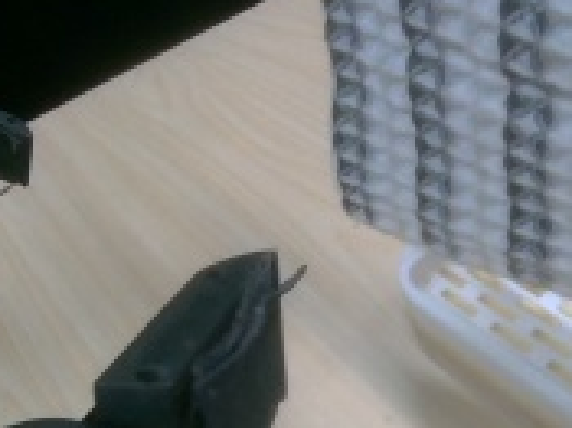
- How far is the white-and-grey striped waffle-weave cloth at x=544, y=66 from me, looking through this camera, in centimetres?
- 17.8 cm
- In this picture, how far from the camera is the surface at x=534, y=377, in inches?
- 10.1 in
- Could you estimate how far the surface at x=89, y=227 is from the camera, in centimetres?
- 45.6 cm
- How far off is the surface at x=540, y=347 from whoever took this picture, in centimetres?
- 28.1 cm
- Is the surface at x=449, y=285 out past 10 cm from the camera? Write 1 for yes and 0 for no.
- 1
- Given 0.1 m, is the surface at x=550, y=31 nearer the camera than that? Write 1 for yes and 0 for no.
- 0
